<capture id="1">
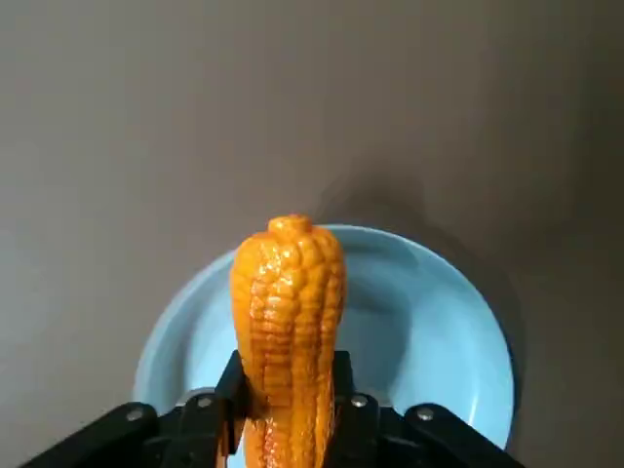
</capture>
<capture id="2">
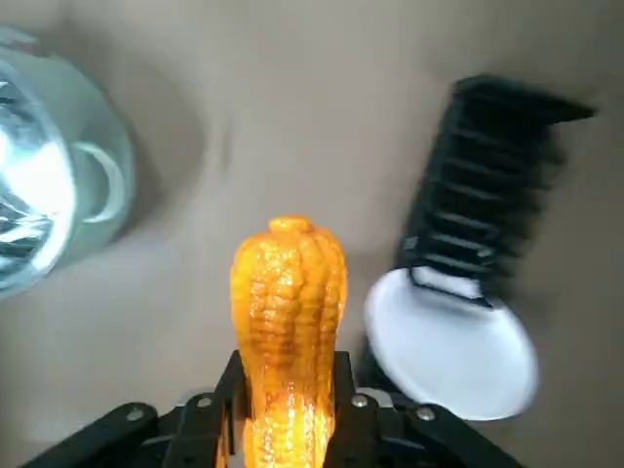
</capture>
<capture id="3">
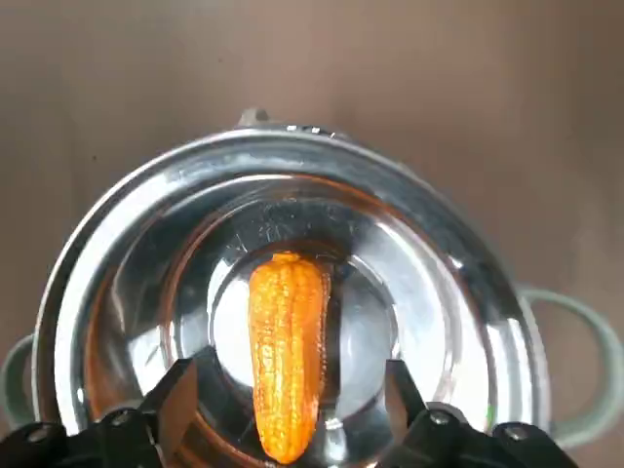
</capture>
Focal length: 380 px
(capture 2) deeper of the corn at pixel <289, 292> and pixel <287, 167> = pixel <287, 167>
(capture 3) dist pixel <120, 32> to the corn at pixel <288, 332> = 29.1 cm
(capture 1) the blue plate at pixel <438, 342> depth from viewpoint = 19.8 cm
